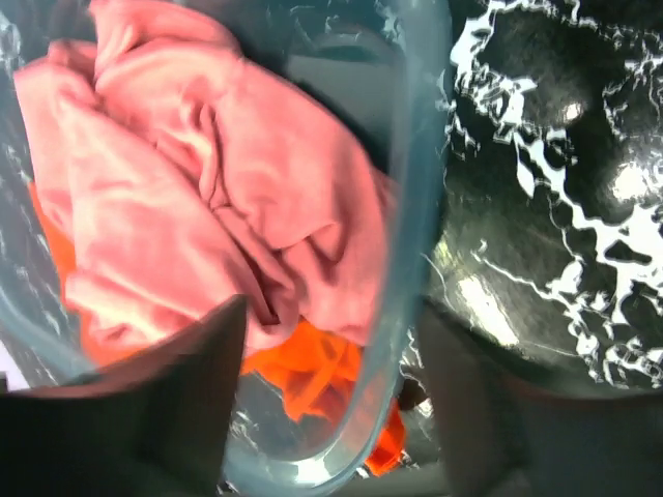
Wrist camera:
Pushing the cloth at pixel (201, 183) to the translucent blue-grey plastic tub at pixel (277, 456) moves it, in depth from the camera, farther
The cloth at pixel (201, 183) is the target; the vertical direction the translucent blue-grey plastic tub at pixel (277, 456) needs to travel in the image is up.
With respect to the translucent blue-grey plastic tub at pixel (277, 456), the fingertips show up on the right side of the frame.
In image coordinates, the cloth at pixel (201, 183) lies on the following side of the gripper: left.
